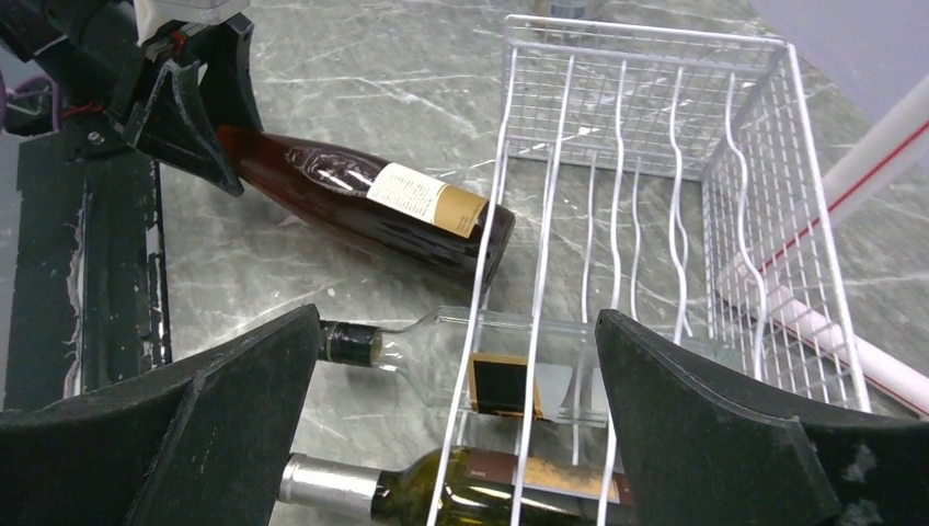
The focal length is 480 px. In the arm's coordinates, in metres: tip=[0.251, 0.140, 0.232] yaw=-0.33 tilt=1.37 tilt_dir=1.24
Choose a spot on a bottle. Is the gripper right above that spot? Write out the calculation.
Bottle: pixel (408, 216)
Spot straight below the gripper: (463, 399)
Error right in the image: about -0.043 m
Error up in the image: about 0.138 m
Image right, in the arm's axes = (cos(yaw), sin(yaw)) = (cos(-0.33), sin(-0.33)) = (0.946, -0.324)
Image up, in the arm's axes = (-sin(yaw), cos(yaw)) = (0.324, 0.946)
Move = error right * image right + error up * image up = -0.043 * (0.946, -0.324) + 0.138 * (0.324, 0.946) = (0.004, 0.144) m
New position = tip + move = (0.251, 0.140) + (0.004, 0.144) = (0.255, 0.284) m
Length of the move = sqrt(0.004^2 + 0.144^2) = 0.144 m
Lined up (within 0.02 m)? 0.144 >= 0.02, so no
